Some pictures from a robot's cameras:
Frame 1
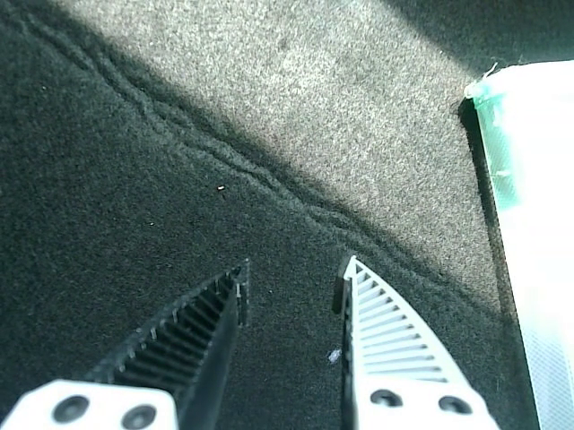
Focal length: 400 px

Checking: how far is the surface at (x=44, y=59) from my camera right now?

Close to 7.7in.

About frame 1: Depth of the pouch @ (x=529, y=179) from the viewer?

Its depth is about 7.9in.

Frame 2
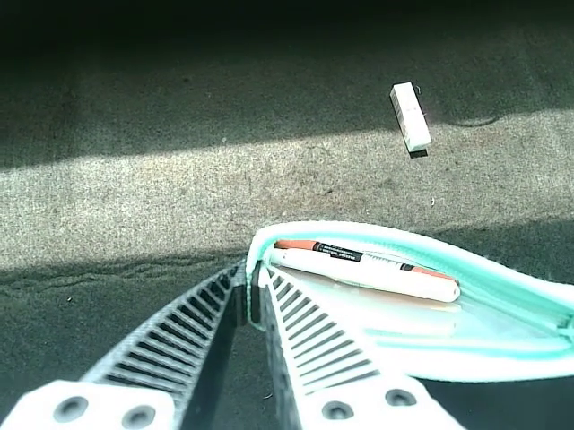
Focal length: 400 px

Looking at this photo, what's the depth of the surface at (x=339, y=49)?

I'd estimate 13.1in.

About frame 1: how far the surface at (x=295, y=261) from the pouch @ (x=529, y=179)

About 4.8in.

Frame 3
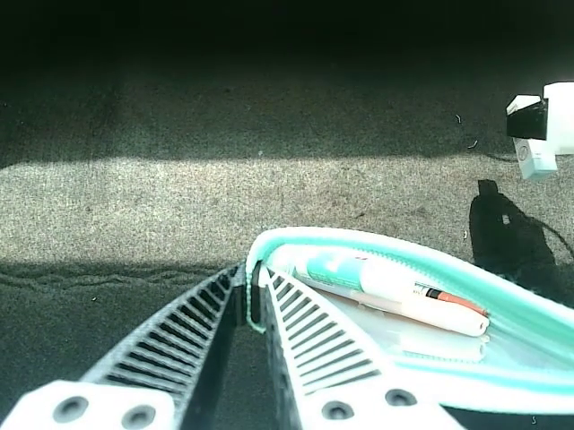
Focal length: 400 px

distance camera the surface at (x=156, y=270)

It's about 12.0in away.

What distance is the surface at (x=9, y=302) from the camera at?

About 11.9in.

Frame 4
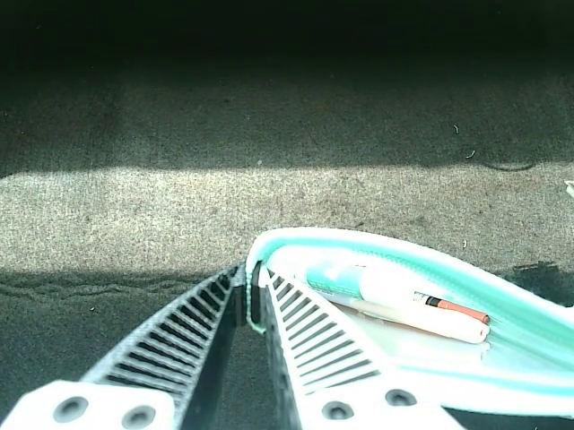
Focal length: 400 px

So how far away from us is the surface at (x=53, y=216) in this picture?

Roughly 12.3in from the viewpoint.

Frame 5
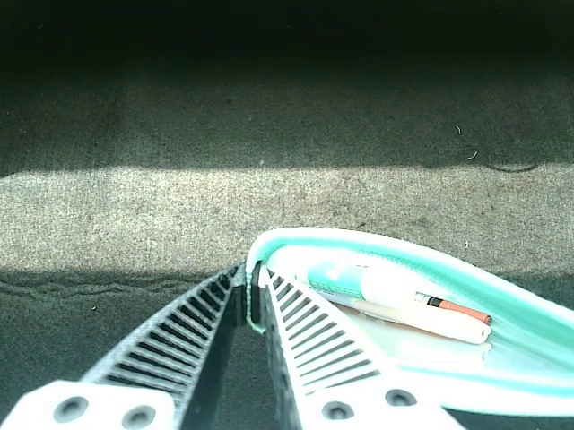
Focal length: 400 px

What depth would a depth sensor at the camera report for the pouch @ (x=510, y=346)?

Around 6.0in.

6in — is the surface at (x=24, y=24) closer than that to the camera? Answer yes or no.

no

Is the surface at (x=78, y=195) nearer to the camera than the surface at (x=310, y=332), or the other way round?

Closer: the surface at (x=310, y=332)

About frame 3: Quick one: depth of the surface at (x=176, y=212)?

12.3in, roughly.

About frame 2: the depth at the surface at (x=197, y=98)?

I'd estimate 12.9in.

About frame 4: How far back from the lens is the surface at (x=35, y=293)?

11.8in or so.

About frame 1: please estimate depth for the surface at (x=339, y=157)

Its depth is about 7.8in.

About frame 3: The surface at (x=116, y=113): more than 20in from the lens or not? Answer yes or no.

no

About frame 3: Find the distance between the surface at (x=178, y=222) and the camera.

Approximately 12.3in.

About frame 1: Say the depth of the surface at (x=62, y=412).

2.8in or so.

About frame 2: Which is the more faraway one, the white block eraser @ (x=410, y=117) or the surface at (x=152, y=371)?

The white block eraser @ (x=410, y=117) is further away.

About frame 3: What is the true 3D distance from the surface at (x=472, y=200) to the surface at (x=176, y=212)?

About 9.0in apart.

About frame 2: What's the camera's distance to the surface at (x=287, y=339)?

3.7in.

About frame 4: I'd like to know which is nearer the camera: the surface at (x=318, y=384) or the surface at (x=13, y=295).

It looks like the surface at (x=318, y=384) is nearer.

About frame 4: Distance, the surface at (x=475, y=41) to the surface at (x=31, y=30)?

14.8in

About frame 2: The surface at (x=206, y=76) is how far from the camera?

That's 13.0in.

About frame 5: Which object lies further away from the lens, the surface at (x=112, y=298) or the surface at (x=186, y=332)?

the surface at (x=112, y=298)

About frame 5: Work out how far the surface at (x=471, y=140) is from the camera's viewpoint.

12.6in.

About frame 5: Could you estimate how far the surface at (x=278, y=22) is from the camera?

Looks like 13.6in.

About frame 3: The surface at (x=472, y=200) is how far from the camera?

The camera is 12.2in from the surface at (x=472, y=200).

